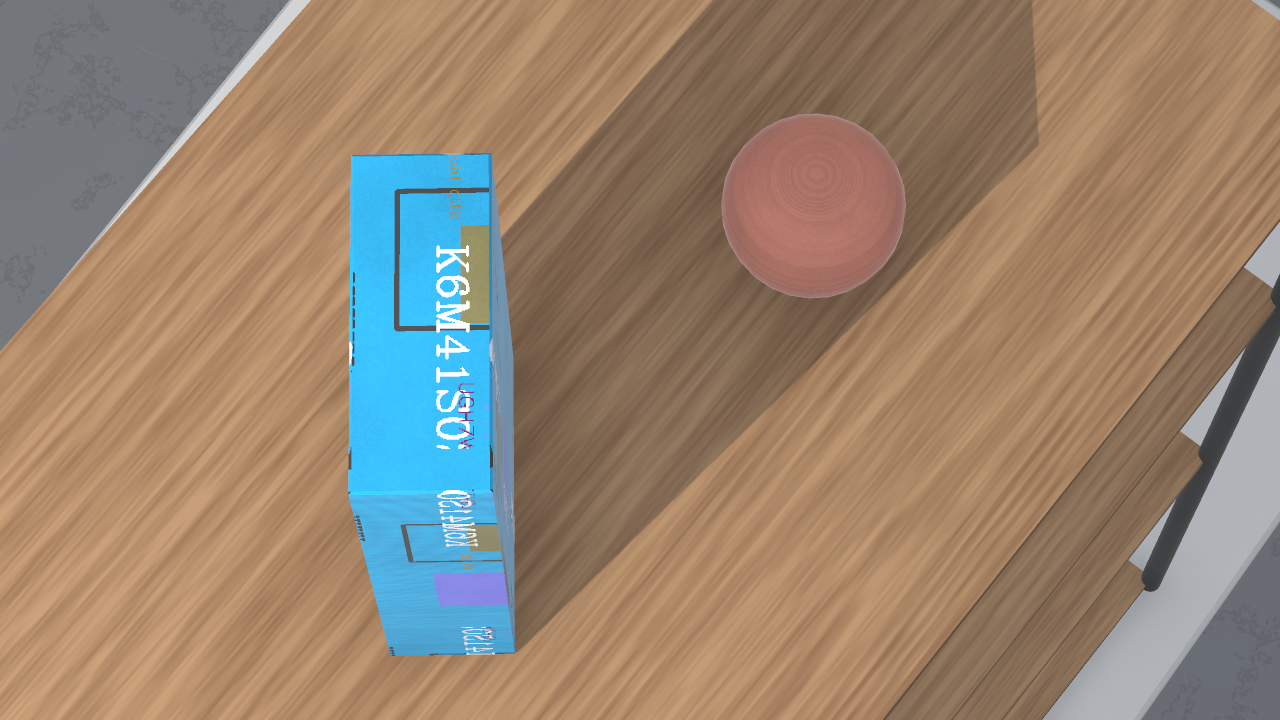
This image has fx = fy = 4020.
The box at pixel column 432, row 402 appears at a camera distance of 1.1m.
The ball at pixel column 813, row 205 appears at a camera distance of 1.2m.
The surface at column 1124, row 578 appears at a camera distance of 1.9m.
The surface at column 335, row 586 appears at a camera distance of 1.2m.
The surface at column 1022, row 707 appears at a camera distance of 1.8m.
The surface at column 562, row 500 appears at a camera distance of 1.2m.
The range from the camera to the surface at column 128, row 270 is 1.3m.
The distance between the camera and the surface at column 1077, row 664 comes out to 1.9m.
